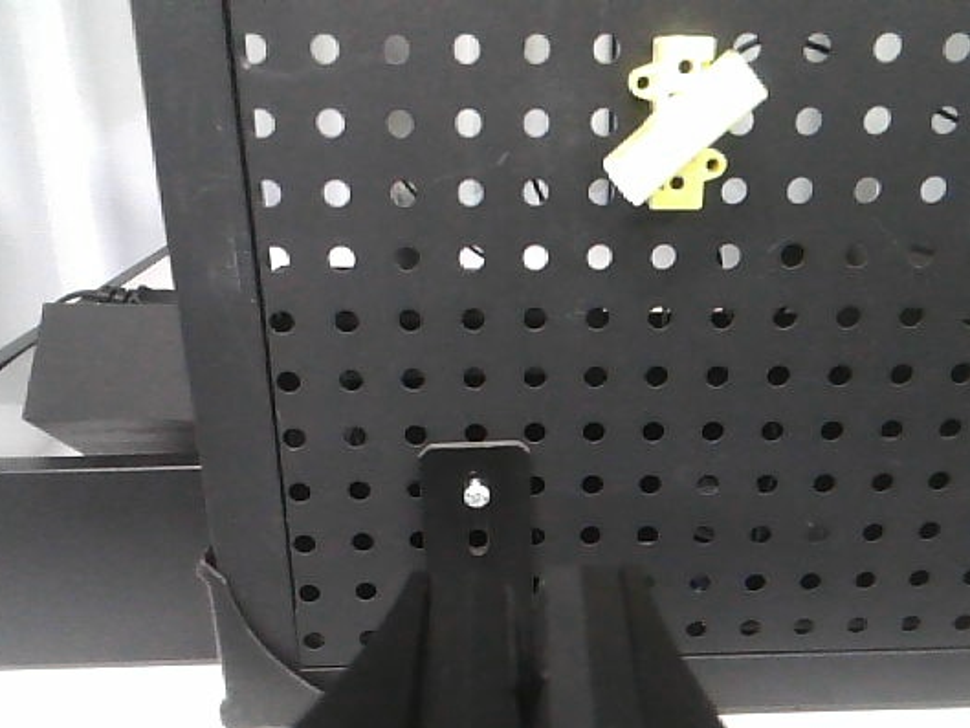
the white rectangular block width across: 1.3 centimeters
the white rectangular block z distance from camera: 19.3 centimeters
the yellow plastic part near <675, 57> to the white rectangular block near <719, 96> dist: 1.4 centimeters
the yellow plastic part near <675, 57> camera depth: 19.9 centimeters
